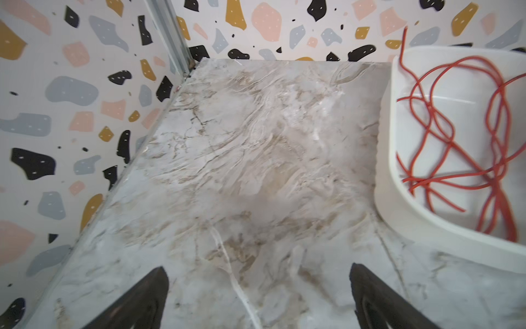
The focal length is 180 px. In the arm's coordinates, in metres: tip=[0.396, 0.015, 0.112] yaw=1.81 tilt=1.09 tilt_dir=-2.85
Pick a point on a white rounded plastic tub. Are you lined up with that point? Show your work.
White rounded plastic tub: pixel (444, 230)
Where the gripper would land, going straight down: (268, 296)
Error right in the image ~ 0.130 m
Error up in the image ~ 0.031 m
Image right, in the arm's axes = (cos(yaw), sin(yaw)) = (cos(1.81), sin(1.81)) = (-0.237, 0.972)
Image up, in the arm's axes = (-sin(yaw), cos(yaw)) = (-0.972, -0.237)
Move = error right * image right + error up * image up = 0.130 * (-0.237, 0.972) + 0.031 * (-0.972, -0.237) = (-0.061, 0.119) m
Goal = tip + move = (0.396, 0.015) + (-0.061, 0.119) = (0.335, 0.134) m
Distance to move = sqrt((-0.061)**2 + 0.119**2) = 0.134 m
Lined up (within 0.02 m)? 0.134 >= 0.02, so no
